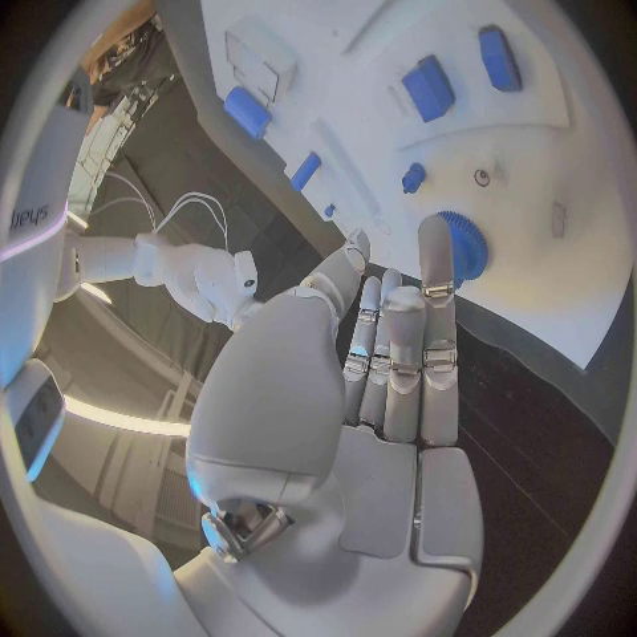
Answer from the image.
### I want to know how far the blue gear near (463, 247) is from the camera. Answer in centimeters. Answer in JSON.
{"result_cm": 11.3}

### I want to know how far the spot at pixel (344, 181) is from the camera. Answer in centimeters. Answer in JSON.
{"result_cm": 17.6}

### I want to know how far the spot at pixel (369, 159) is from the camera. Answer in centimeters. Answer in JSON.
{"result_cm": 13.8}

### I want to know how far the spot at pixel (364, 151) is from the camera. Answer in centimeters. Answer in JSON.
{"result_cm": 13.3}

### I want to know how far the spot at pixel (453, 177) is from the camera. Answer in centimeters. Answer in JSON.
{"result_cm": 8.8}

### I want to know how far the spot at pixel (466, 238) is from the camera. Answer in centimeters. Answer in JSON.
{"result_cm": 10.6}

